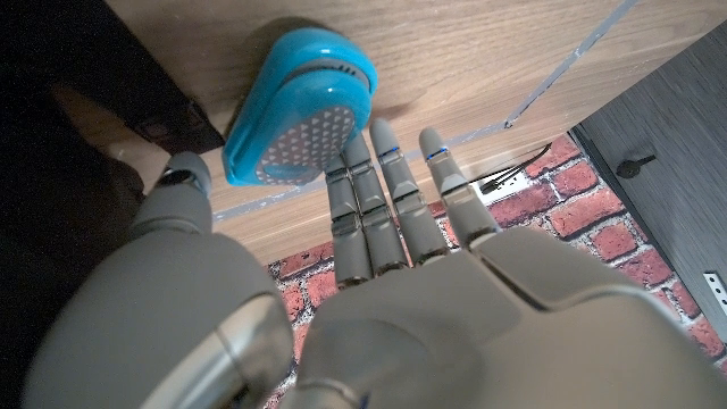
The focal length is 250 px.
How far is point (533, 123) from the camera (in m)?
0.32
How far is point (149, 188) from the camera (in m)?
0.15
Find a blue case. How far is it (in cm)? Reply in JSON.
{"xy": [307, 108], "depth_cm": 10.0}
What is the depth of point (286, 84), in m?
0.09
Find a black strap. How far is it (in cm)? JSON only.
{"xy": [69, 43], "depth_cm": 7.9}
